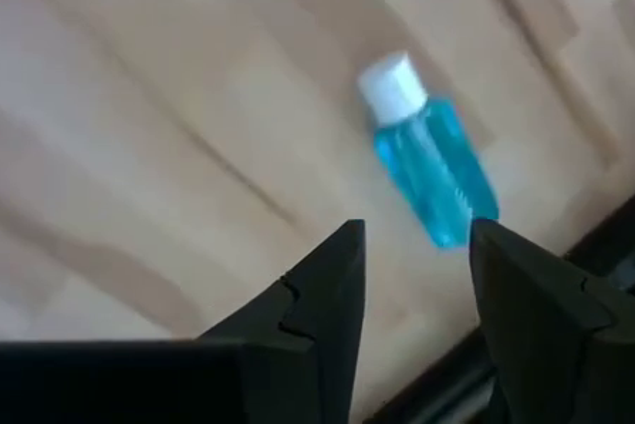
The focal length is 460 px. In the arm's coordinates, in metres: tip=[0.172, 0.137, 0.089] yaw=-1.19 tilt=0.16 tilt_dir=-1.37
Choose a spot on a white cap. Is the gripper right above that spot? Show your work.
White cap: at (392, 90)
Going straight down, the gripper lands at: (372, 125)
Offset right in the image ≈ 0.006 m
Offset up in the image ≈ 0.018 m
Image right, in the arm's axes = (cos(yaw), sin(yaw)) = (cos(-1.19), sin(-1.19)) = (0.372, -0.928)
Image up, in the arm's axes = (-sin(yaw), cos(yaw)) = (0.928, 0.372)
Move = offset right · image right + offset up · image up = 0.006 · (0.372, -0.928) + 0.018 · (0.928, 0.372) = (0.019, 0.001) m
Target = tip + move = (0.172, 0.137) + (0.019, 0.001) = (0.191, 0.138) m
Distance to move = √(0.019² + 0.001²) = 0.019 m
Lined up (within 0.02 m)? 0.019 < 0.02, so yes
